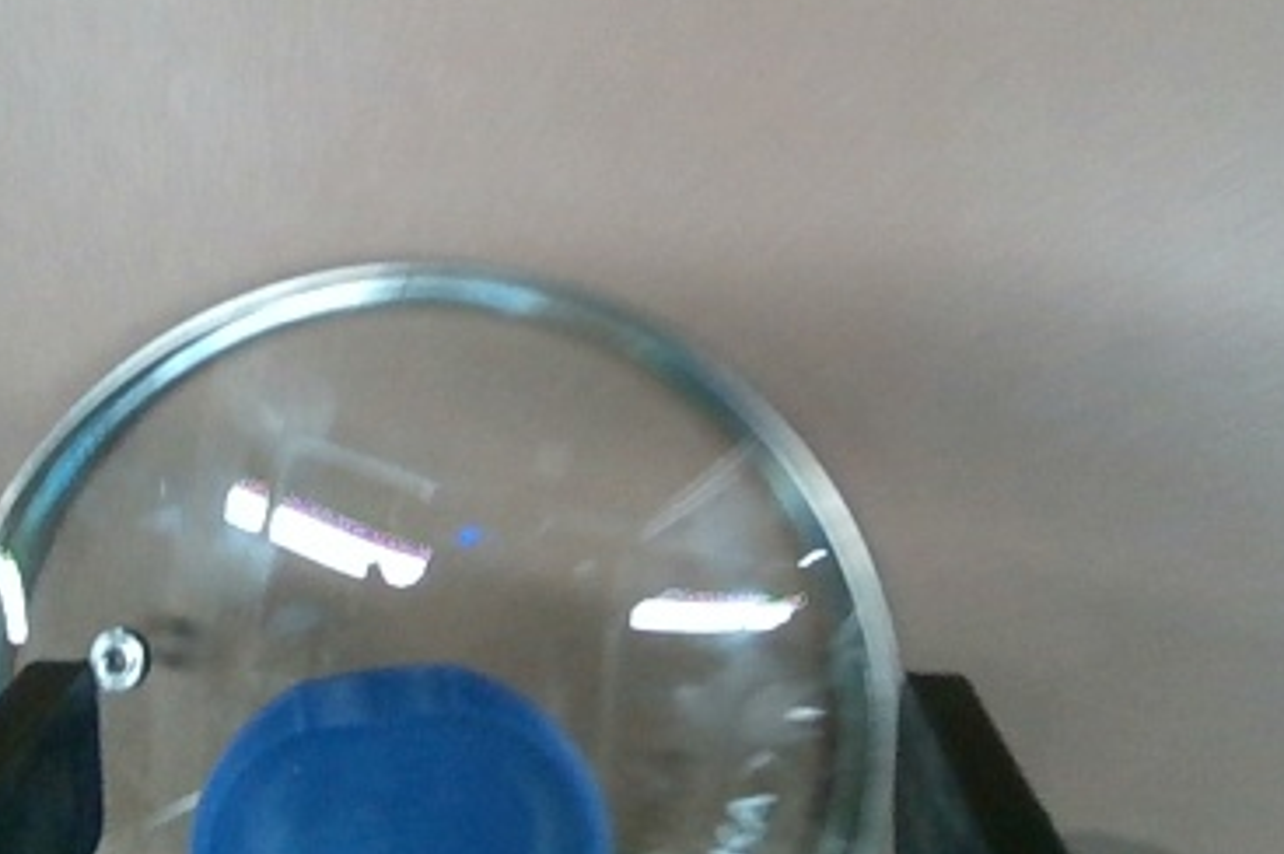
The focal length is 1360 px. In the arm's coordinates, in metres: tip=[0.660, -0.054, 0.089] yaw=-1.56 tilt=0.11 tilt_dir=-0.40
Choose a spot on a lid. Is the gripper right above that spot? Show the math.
Lid: pixel (477, 617)
Spot straight below the gripper: (509, 577)
Gap right in the image ≈ -0.006 m
Gap up in the image ≈ -0.008 m
Image right, in the arm's axes = (cos(yaw), sin(yaw)) = (cos(-1.56), sin(-1.56)) = (0.011, -1.000)
Image up, in the arm's axes = (-sin(yaw), cos(yaw)) = (1.000, 0.011)
Move = gap right × image right + gap up × image up = -0.006 × (0.011, -1.000) + (-0.008) × (1.000, 0.011) = (-0.008, 0.006) m
New position = tip + move = (0.660, -0.054) + (-0.008, 0.006) = (0.652, -0.048) m
Distance to move = √((-0.008)² + 0.006²) = 0.010 m
Lined up (within 0.02 m)? 0.010 < 0.02, so yes
